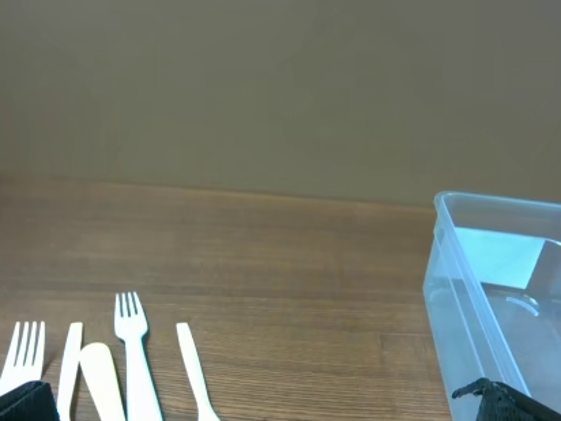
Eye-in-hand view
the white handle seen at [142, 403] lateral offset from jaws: Left by 8.4cm
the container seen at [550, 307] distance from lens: 41.9cm
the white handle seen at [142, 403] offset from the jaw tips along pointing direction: 14.6cm
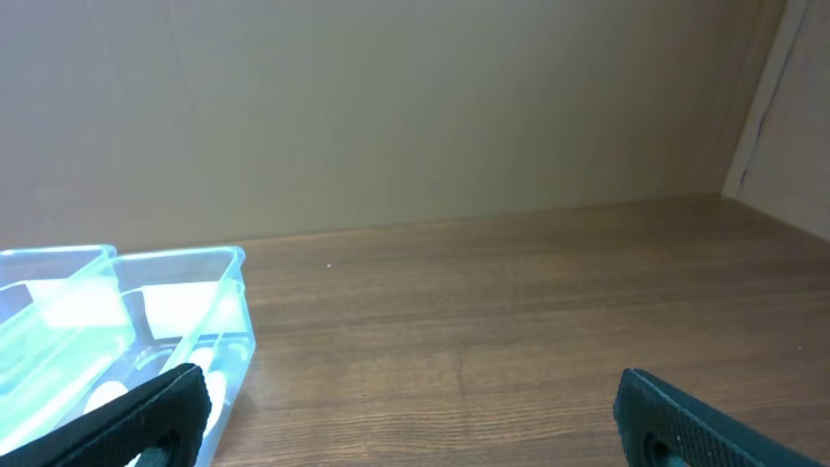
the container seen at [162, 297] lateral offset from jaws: Left by 23.3cm
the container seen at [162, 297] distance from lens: 38.9cm
